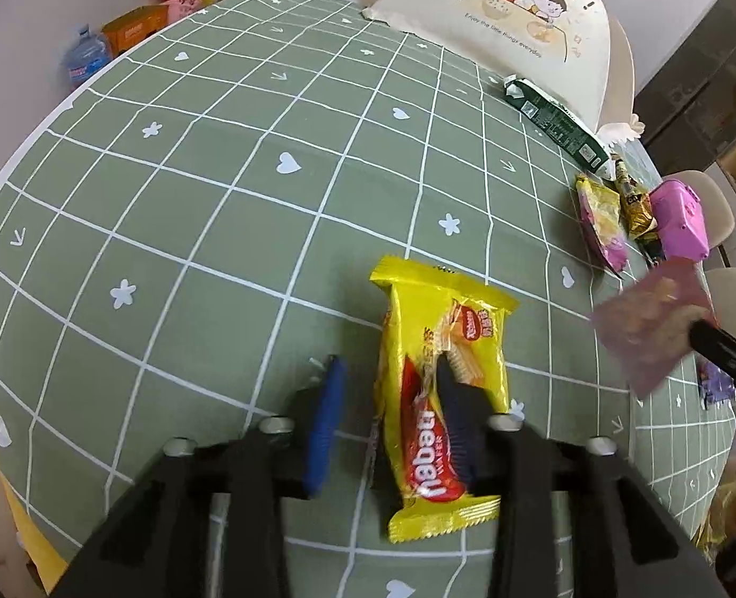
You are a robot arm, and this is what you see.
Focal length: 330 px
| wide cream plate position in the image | Not in this picture |
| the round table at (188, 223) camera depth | 138 mm |
